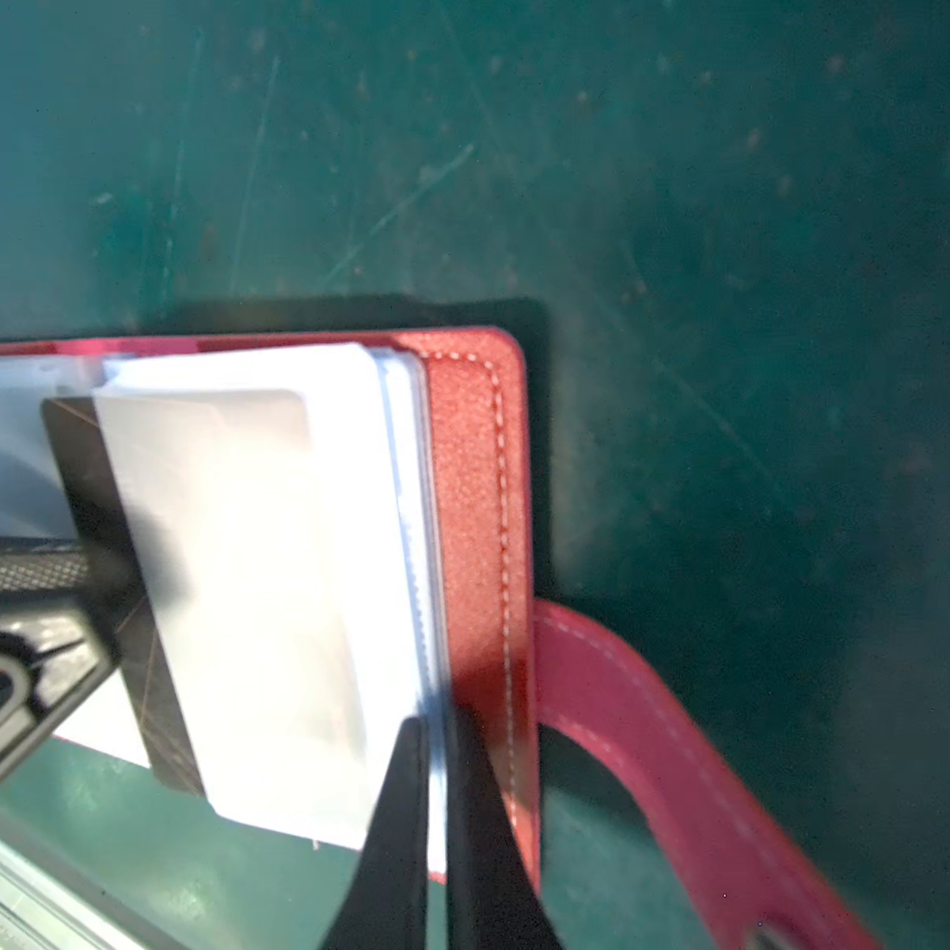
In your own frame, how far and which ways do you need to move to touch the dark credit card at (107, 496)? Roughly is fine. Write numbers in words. left by six centimetres, up by three centimetres and forward by three centimetres
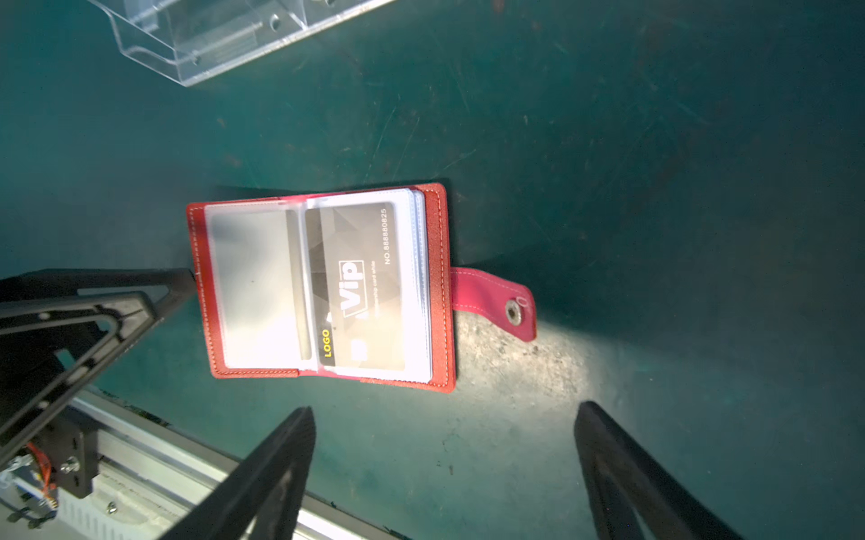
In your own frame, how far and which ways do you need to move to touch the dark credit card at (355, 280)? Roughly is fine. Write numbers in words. left by four centimetres, up by zero centimetres and forward by nine centimetres
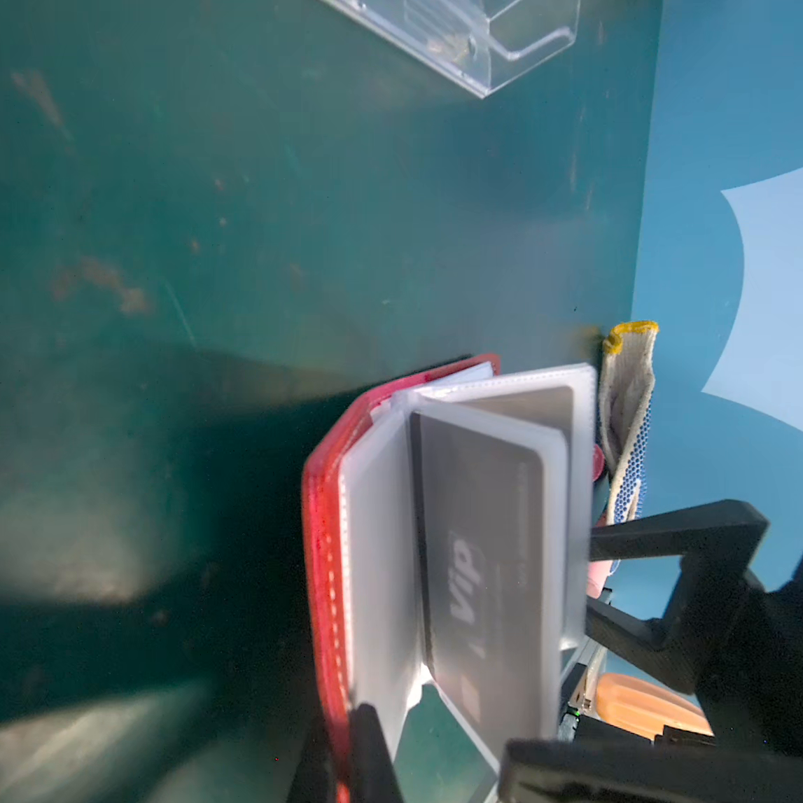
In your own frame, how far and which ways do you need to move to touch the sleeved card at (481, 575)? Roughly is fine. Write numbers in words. right by three centimetres, up by one centimetre and forward by two centimetres
